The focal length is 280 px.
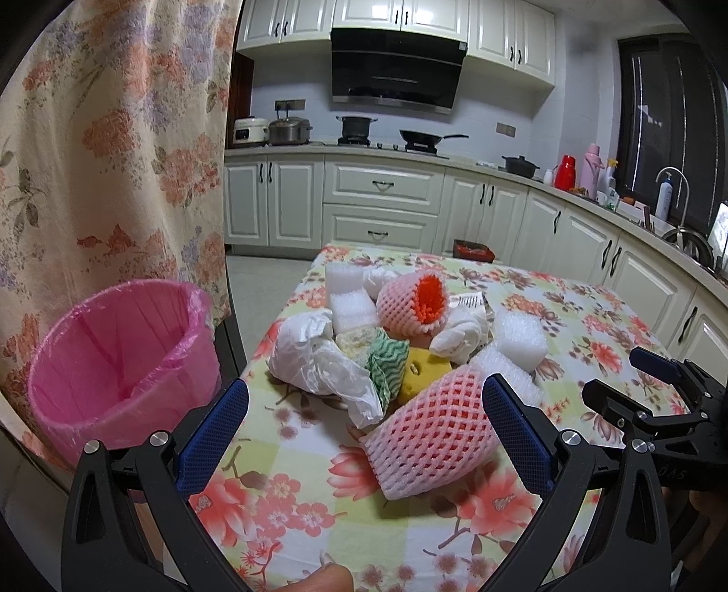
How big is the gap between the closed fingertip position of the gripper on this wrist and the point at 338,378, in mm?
97

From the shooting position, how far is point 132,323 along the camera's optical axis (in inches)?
11.28

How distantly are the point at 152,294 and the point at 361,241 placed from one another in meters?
1.605

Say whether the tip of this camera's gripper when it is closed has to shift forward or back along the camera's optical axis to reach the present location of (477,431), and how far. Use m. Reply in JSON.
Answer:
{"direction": "forward", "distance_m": 0.045}

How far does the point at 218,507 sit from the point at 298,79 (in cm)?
249.9

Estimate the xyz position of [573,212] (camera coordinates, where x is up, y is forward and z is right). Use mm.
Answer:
(441, 1072, 1045)

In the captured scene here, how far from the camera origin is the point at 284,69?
1.632 meters

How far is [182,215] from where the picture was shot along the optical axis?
43.9 cm

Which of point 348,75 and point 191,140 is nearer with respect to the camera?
point 191,140

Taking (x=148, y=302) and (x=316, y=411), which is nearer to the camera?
(x=316, y=411)

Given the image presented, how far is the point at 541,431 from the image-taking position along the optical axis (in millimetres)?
71

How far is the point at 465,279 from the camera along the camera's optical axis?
0.514m

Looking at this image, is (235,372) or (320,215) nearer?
(235,372)

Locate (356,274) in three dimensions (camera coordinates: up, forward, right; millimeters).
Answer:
(35, 373, -13)

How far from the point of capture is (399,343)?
24.9cm

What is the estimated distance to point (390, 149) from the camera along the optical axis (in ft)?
5.063

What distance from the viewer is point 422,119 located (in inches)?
71.57

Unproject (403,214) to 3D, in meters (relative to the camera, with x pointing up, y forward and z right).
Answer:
(0.548, 1.709, 0.241)

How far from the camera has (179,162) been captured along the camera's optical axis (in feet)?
1.273

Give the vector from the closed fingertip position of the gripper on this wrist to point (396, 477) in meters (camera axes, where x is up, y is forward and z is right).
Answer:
(-0.090, 0.038, 0.022)

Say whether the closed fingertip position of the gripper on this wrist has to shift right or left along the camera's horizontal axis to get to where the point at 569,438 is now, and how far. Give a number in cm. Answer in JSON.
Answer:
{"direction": "right", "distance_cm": 6.3}

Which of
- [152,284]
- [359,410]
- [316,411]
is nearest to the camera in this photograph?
[359,410]

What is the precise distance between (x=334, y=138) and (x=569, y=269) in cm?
184.5

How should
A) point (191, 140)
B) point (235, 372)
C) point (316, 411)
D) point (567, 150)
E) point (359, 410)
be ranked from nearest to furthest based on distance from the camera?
point (359, 410)
point (316, 411)
point (191, 140)
point (235, 372)
point (567, 150)

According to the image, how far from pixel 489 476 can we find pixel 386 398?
12.0 cm

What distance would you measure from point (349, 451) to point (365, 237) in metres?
1.683

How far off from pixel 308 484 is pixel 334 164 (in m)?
1.705
